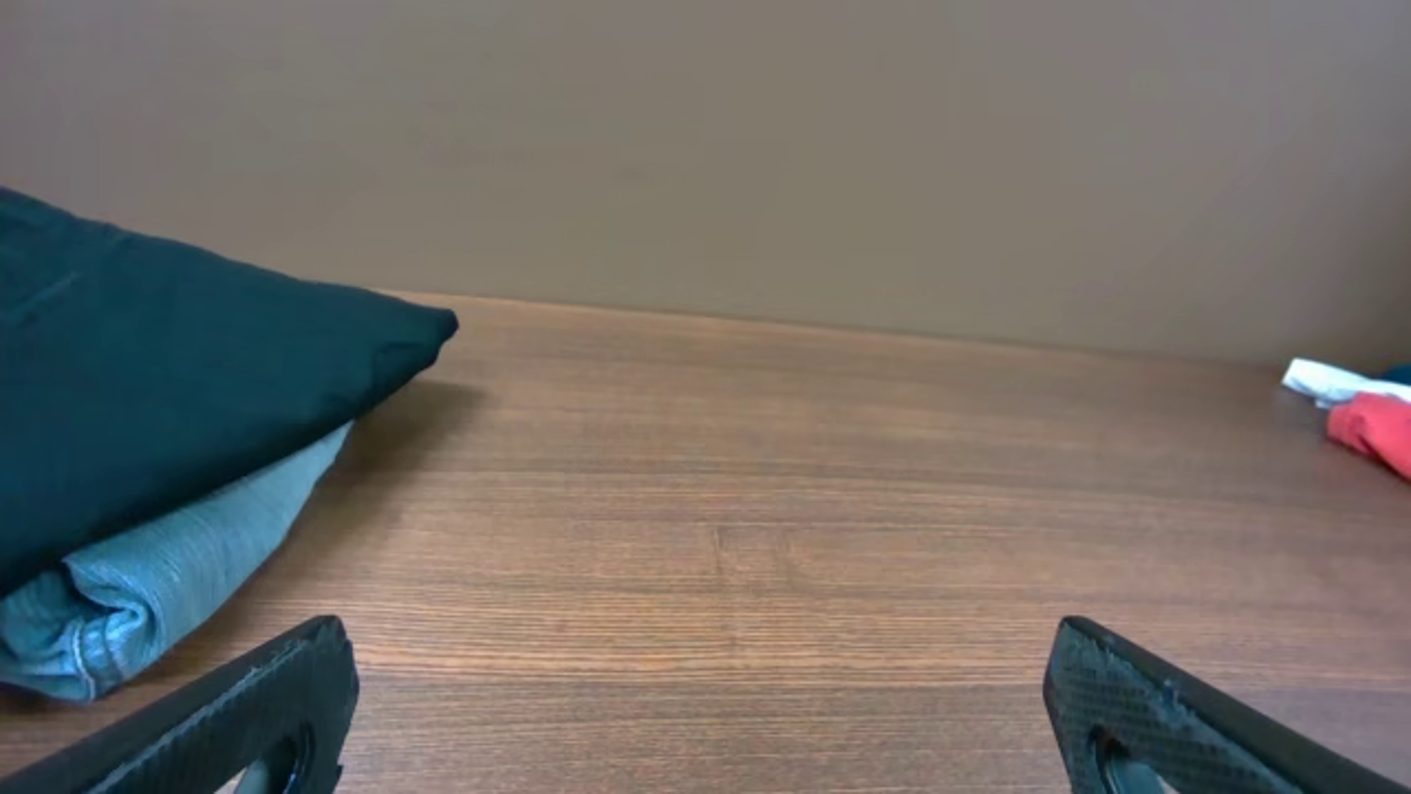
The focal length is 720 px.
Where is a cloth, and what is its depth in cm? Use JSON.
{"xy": [104, 609], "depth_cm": 24.2}
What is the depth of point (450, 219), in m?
0.564
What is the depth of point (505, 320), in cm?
56.7
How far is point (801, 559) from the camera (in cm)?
37.5
